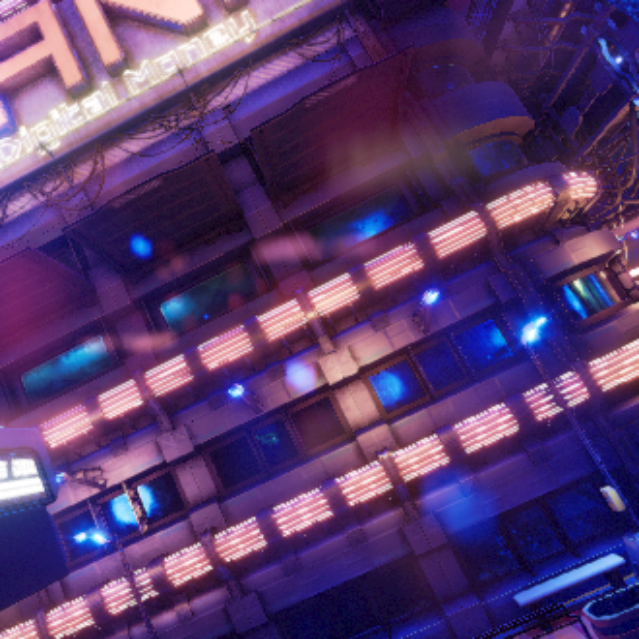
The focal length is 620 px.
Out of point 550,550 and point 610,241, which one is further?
point 610,241

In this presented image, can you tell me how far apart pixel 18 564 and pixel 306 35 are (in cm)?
1717

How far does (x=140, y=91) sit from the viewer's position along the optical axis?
56.7 ft

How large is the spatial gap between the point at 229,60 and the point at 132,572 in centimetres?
1491

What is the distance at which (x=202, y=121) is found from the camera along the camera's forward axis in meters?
18.3

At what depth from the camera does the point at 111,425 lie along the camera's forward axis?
16838 mm

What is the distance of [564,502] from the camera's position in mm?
17378

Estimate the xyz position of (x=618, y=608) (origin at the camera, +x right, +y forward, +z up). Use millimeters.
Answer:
(5370, 12889, -5358)

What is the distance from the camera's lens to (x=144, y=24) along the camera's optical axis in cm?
1826

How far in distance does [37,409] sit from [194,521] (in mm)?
5747

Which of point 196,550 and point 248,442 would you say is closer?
point 196,550

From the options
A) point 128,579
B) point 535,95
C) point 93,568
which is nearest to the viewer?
point 128,579

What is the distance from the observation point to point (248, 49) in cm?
1803

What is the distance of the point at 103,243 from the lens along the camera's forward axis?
1558cm

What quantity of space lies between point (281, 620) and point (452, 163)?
43.7ft

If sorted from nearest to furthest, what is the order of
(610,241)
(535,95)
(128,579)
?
(128,579) < (610,241) < (535,95)

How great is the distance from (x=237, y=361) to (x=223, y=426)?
1886mm

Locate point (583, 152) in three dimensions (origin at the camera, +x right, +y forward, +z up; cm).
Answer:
(889, 2341, 587)

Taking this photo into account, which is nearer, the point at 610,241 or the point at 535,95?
the point at 610,241

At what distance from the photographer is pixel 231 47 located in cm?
1801

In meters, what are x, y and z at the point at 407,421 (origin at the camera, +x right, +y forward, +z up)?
(2.15, 17.11, -2.66)

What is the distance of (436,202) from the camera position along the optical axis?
18536 mm

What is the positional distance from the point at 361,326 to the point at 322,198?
3909 mm
